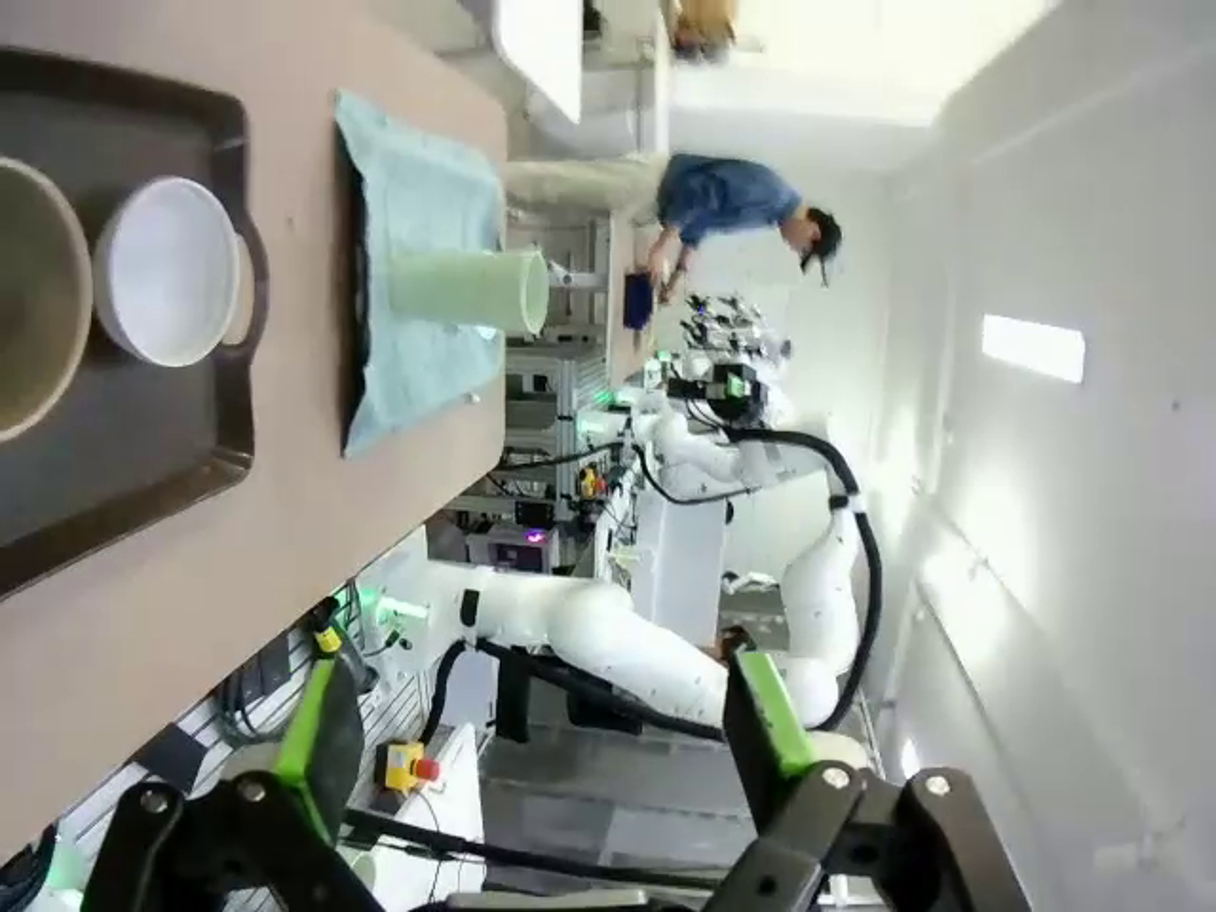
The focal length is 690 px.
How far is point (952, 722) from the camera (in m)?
3.377
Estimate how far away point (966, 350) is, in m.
3.717
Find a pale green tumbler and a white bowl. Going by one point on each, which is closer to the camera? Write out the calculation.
Pale green tumbler: pixel (479, 289), depth: about 67.7 cm
White bowl: pixel (166, 261), depth: about 37.3 cm
Compare the depths: 37.3 < 67.7
Answer: white bowl
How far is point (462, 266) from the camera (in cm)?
68.2
